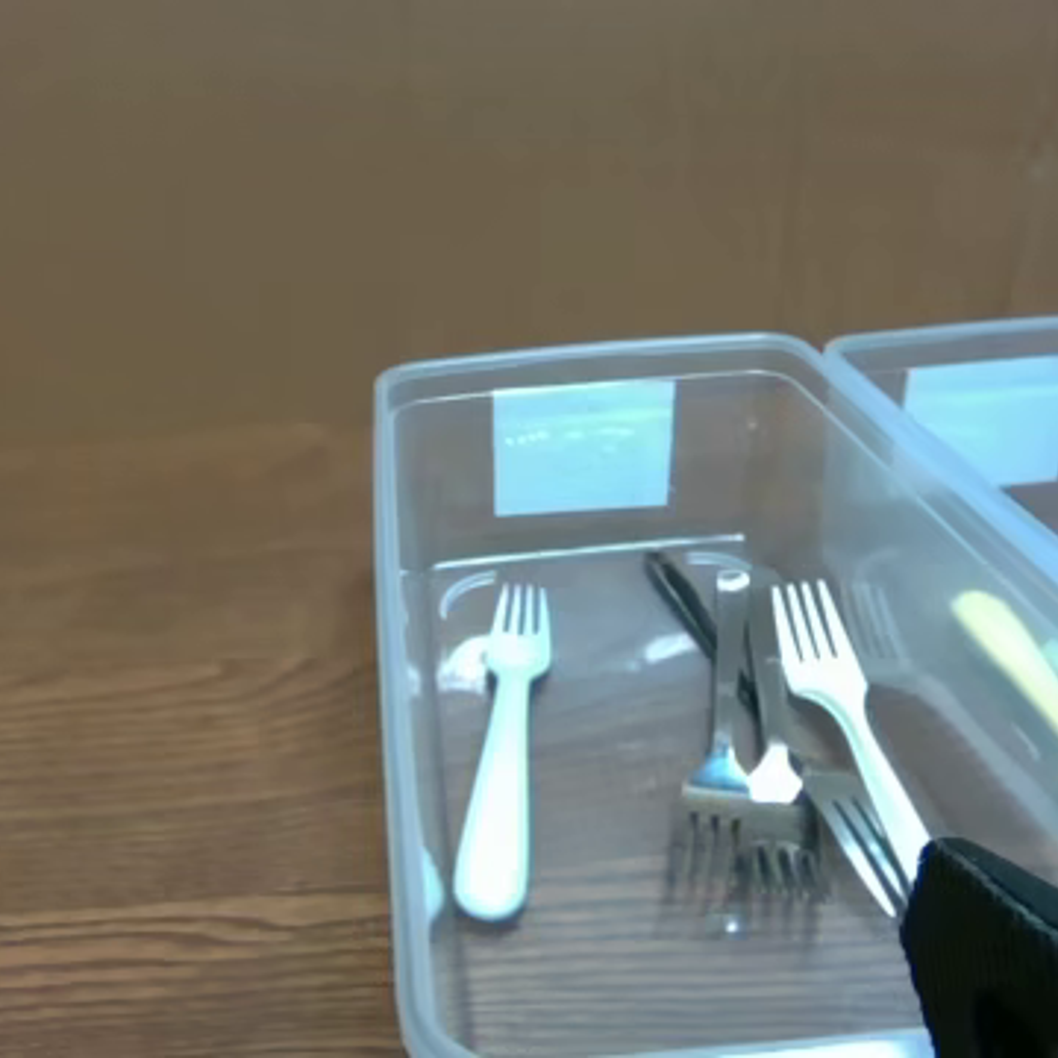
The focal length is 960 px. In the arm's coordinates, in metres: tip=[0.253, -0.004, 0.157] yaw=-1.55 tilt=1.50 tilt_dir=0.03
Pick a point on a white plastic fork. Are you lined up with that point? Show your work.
White plastic fork: at (495, 836)
Where the gripper would land if lowered vertically: below the image
Gap right in the image ≈ 0.006 m
Gap up in the image ≈ 0.147 m
Image right, in the arm's axes = (cos(yaw), sin(yaw)) = (cos(-1.55), sin(-1.55)) = (0.021, -1.000)
Image up, in the arm's axes = (-sin(yaw), cos(yaw)) = (1.000, 0.021)
Move = gap right × image right + gap up × image up = 0.006 × (0.021, -1.000) + 0.147 × (1.000, 0.021) = (0.147, -0.003) m
Target = tip + move = (0.253, -0.004) + (0.147, -0.003) = (0.400, -0.007) m
Distance to move = √(0.147² + (-0.003)²) = 0.147 m
Lined up (within 0.02 m)? 0.147 ≥ 0.02, so no
